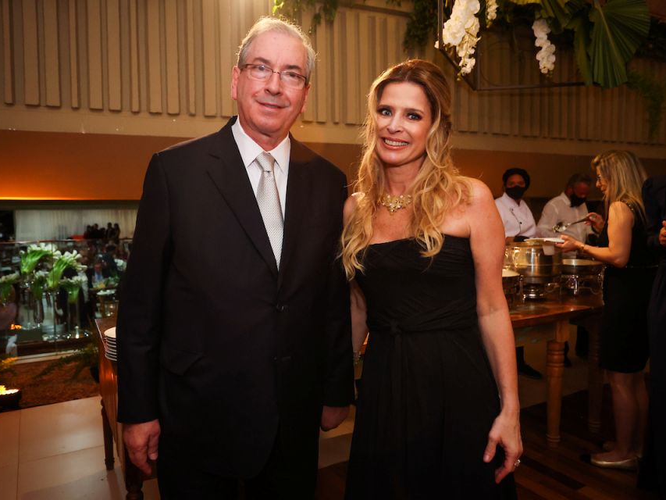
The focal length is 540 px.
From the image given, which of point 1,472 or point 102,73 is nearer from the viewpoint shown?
point 1,472

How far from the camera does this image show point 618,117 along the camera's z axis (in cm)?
743

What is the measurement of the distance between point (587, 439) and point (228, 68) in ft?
13.4

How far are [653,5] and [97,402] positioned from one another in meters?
5.26

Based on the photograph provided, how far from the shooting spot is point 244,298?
141cm

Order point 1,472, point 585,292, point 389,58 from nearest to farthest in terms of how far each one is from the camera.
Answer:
point 1,472
point 585,292
point 389,58

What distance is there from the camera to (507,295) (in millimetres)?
3069

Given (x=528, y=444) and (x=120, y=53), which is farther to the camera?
(x=120, y=53)

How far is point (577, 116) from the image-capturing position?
7078 mm

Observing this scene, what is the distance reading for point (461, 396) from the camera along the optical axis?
155 centimetres

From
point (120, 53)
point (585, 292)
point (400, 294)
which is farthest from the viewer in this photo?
point (120, 53)

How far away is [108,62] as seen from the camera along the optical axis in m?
4.44

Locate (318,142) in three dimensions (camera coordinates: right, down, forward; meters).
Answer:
(-0.15, -1.07, 5.42)

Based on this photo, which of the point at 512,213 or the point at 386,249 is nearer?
the point at 386,249

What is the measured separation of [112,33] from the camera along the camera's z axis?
14.4ft

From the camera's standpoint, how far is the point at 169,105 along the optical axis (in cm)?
469

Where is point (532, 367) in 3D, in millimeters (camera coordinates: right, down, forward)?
(1773, 1043, 4836)

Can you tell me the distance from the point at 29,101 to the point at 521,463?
13.9ft

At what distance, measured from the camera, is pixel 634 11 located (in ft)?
13.7

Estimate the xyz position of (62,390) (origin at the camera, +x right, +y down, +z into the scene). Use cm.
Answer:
(-212, 110, 423)

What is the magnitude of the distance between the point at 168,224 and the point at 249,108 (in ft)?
1.29

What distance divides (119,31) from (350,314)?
3806mm

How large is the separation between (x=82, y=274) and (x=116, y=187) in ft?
2.92
